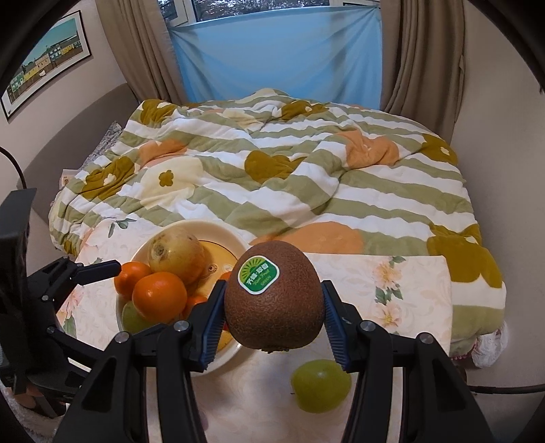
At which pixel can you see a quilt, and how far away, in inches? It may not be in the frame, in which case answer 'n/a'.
(306,159), 22 inches
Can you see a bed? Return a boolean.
true
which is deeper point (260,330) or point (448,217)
point (448,217)
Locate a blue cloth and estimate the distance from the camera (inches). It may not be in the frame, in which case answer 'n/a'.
(279,57), 37 inches
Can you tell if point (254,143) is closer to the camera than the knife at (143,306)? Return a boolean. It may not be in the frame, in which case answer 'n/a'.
n/a
